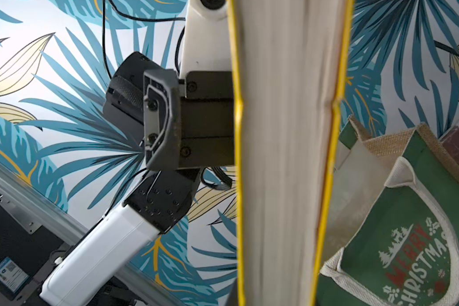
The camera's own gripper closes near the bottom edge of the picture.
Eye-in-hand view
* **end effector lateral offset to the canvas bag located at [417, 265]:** right 18.2 centimetres
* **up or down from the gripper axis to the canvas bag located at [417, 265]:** down
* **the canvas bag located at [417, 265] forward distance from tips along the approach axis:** 19.6 centimetres
